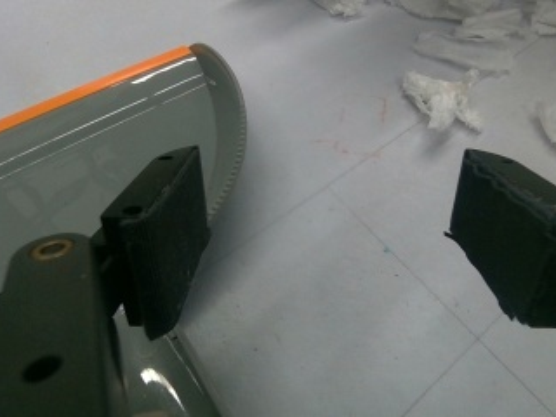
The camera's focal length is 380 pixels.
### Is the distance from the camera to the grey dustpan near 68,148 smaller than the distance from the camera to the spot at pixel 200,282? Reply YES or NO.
NO.

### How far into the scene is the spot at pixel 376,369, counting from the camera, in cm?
Around 14.0 centimetres.

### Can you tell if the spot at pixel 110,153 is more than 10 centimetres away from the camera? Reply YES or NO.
YES.

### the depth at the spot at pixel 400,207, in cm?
Around 17.4 centimetres.

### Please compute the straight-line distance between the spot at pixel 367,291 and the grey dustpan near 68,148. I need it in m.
Around 0.168 metres.

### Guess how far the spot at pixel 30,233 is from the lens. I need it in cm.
Around 18.2 centimetres.

